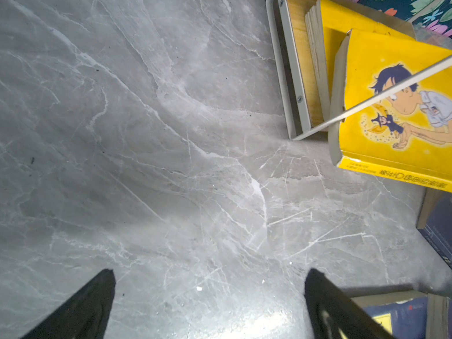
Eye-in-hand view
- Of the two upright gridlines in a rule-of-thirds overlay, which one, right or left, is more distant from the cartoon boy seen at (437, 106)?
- left
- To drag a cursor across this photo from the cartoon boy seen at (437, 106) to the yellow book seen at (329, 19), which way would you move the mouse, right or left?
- left
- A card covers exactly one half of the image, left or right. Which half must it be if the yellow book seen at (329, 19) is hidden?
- right
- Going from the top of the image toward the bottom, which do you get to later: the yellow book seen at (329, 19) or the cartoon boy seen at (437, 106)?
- the cartoon boy
